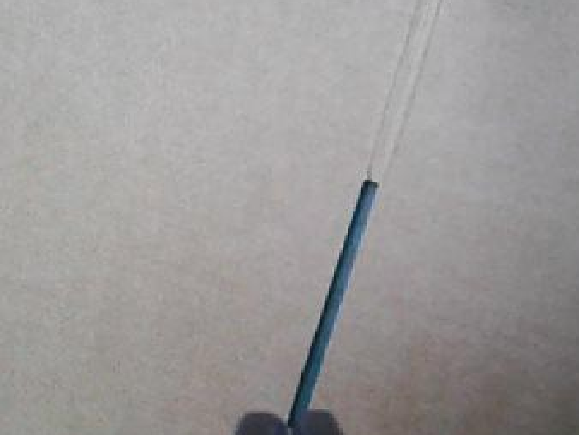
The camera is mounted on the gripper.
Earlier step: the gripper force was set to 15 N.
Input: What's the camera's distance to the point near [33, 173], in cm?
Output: About 21.3 cm.
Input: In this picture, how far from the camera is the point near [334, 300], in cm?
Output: About 19.4 cm.
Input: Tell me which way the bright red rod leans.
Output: The rod is blue-teal rather than red, and its top leans to the right.
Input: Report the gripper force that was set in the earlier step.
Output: The gripper force was set to 15 N.
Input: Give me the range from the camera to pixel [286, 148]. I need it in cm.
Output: About 19.8 cm.
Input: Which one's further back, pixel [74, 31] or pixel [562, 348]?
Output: Pixel [74, 31].
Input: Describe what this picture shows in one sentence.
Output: A thin blue-teal rod extends up from between two dark gripper tips against a plain pale beige surface, with faint thin lines running from the rod's far end to the top of the picture.
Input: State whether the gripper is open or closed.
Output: The gripper looks closed, with its two tips close together around the base of the rod.
